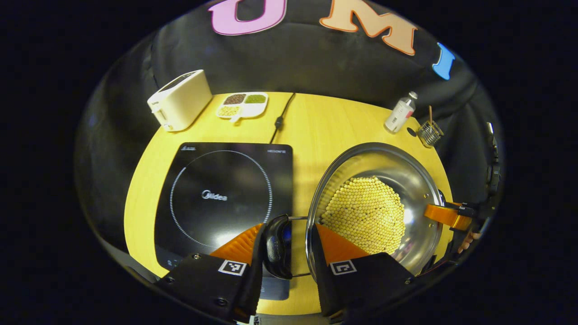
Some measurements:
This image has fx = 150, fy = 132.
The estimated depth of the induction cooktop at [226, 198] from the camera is 8.2 inches.
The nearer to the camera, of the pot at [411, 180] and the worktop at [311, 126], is the pot.
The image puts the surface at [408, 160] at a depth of 7.0 inches.
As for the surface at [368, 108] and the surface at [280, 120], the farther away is the surface at [368, 108].
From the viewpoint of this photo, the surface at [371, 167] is 8.2 inches away.
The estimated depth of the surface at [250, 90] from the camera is 18.1 inches.
